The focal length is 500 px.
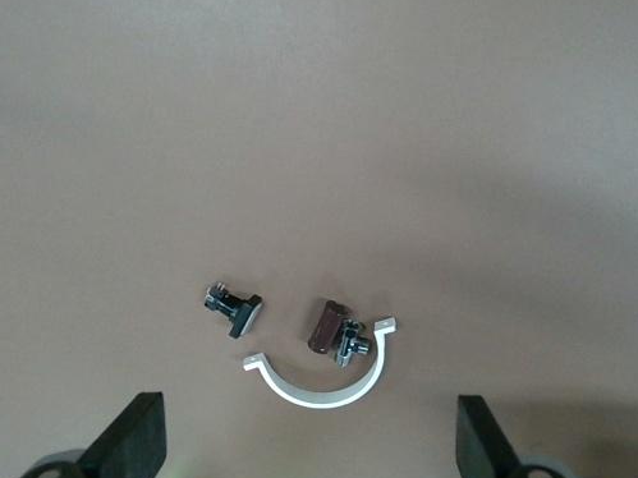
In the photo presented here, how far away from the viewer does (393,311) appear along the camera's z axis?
0.612 m

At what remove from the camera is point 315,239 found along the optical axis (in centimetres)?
59.3

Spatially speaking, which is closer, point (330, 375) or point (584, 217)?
point (584, 217)

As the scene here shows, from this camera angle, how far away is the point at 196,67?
0.547 meters

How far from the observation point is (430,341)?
2.037ft

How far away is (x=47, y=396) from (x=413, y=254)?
0.533 m

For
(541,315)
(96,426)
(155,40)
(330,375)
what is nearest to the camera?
(155,40)

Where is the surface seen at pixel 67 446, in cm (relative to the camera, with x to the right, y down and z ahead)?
(-35.6, 29.5, 71.6)

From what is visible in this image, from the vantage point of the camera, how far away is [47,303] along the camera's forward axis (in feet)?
2.132

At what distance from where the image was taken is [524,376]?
0.625 m

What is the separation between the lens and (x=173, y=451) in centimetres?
70.4

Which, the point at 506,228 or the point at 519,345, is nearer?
the point at 506,228

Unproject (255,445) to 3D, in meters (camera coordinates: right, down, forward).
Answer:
(-0.088, 0.285, 0.689)

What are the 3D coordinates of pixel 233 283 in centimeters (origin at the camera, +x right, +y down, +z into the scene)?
(-10.5, 5.4, 61.9)

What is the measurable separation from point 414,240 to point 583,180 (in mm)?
202

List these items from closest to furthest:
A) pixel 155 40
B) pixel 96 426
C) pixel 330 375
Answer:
pixel 155 40
pixel 330 375
pixel 96 426

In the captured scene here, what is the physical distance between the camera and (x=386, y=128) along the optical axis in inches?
21.56

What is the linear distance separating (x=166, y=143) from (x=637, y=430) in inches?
27.62

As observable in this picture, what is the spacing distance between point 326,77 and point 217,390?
1.392 feet

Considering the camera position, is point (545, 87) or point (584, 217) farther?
point (584, 217)

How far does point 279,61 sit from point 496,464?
496 mm

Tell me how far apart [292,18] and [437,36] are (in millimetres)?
155

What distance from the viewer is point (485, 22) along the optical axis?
0.506 m
